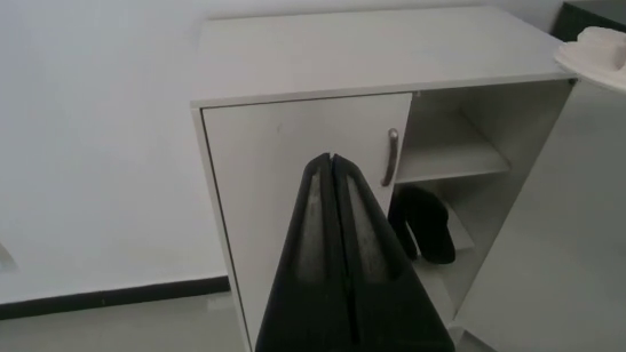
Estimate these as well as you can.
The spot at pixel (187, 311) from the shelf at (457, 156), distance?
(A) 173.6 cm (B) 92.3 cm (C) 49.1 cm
(B)
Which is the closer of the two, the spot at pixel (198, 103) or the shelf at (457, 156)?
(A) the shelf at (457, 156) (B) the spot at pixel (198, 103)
(B)
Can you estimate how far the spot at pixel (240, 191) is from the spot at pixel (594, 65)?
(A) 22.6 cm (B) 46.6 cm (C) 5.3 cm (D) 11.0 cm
(B)
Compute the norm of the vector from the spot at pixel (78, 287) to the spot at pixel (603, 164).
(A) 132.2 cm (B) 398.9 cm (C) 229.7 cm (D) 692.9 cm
(A)
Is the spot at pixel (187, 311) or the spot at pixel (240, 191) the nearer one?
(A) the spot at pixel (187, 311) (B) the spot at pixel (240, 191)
(B)
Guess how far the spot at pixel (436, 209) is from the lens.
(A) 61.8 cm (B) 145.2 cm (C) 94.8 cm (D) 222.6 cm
(C)
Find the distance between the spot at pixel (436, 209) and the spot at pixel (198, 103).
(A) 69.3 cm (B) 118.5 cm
(A)
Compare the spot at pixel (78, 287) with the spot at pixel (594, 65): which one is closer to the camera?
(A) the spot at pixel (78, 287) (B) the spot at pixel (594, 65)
(B)
